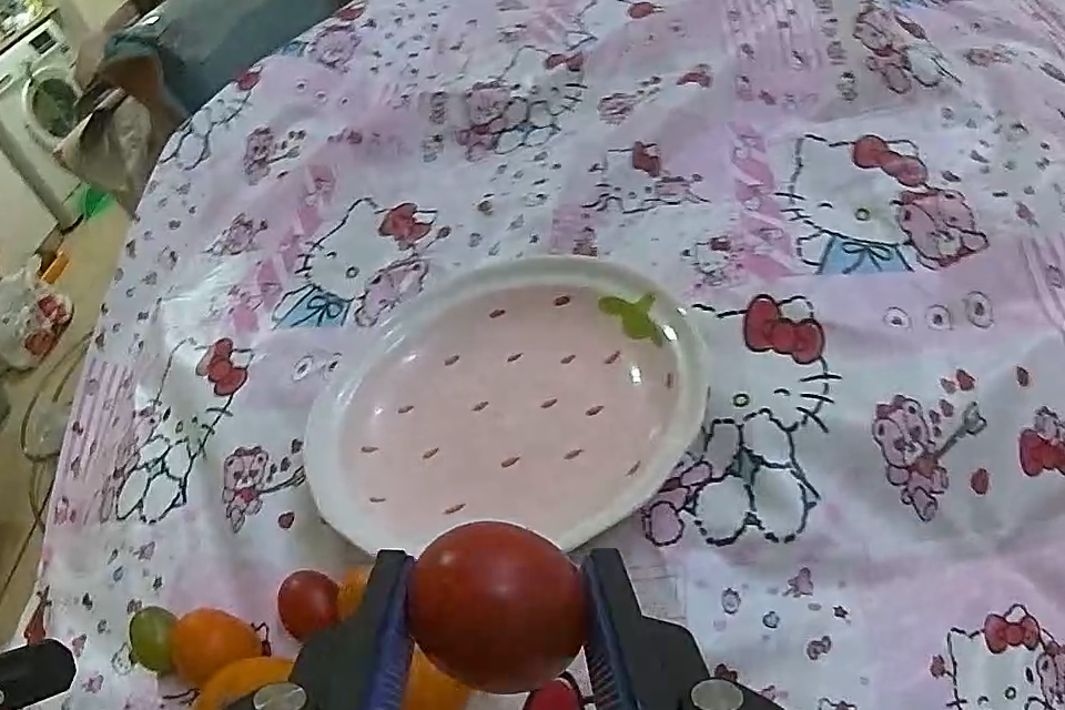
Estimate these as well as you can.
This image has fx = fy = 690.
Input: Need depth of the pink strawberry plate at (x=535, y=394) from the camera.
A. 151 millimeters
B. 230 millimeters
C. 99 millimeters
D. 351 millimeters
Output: D.
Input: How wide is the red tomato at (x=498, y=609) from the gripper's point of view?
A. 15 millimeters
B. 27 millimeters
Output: B.
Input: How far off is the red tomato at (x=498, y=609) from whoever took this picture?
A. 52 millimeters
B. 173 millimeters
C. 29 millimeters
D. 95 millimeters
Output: D.
